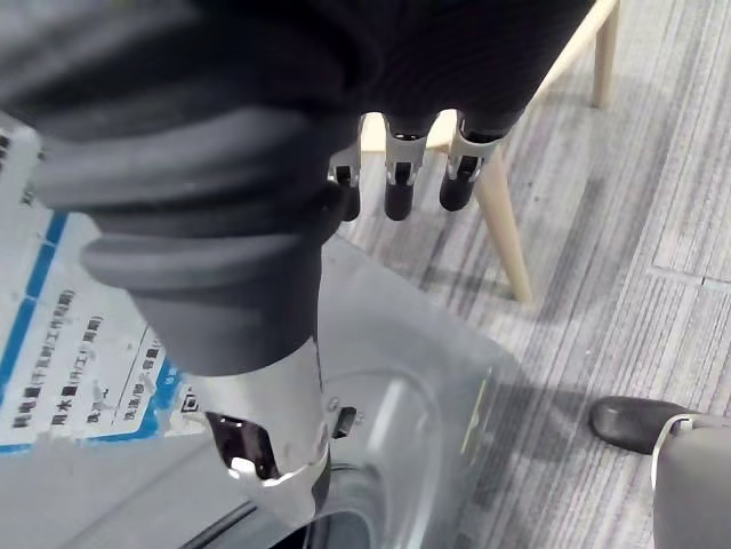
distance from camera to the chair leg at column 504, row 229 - 330 millimetres
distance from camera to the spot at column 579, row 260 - 532 millimetres
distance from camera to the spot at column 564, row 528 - 468 millimetres
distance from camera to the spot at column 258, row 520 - 144 millimetres
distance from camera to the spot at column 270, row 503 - 74 millimetres
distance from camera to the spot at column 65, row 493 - 70 millimetres
